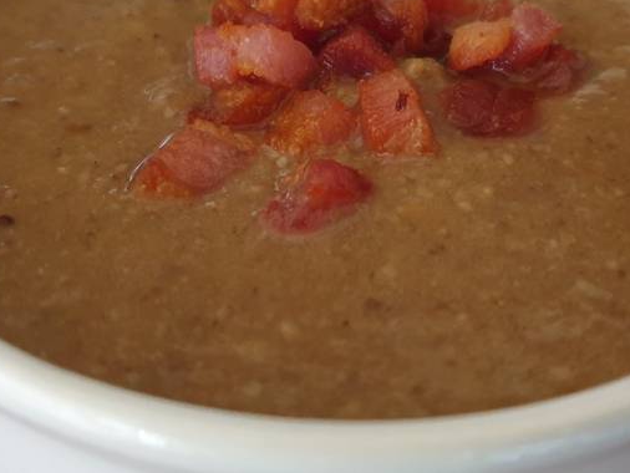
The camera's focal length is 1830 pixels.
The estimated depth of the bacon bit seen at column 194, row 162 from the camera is 23.0 centimetres.
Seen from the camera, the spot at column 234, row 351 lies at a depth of 20.4 centimetres.
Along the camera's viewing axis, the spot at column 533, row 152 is 23.4 centimetres out.
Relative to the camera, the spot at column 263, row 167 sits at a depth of 23.1 centimetres.
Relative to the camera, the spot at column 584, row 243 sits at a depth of 21.8 centimetres.
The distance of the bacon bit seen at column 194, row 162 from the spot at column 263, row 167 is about 0.9 centimetres.
